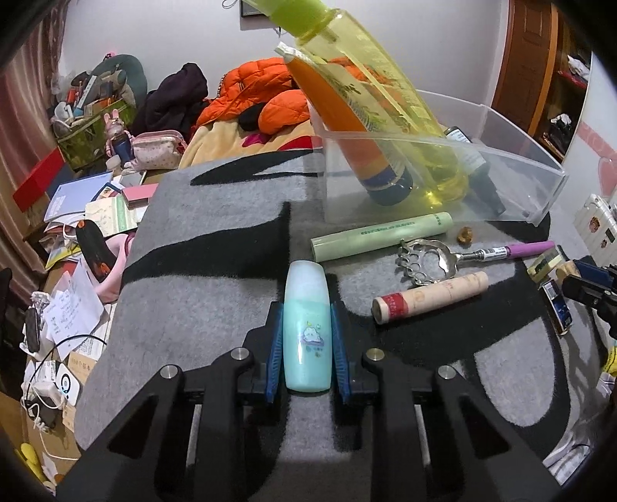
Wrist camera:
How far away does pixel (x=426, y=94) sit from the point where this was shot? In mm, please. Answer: Around 214 millimetres
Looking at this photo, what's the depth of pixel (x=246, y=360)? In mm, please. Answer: Around 74 millimetres
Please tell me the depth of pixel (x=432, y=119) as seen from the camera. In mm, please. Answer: Around 120 millimetres
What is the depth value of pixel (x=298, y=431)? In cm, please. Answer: Around 8.5 centimetres
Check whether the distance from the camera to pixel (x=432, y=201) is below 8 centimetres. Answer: No
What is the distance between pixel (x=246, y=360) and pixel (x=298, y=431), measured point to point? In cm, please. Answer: Around 5.0 centimetres
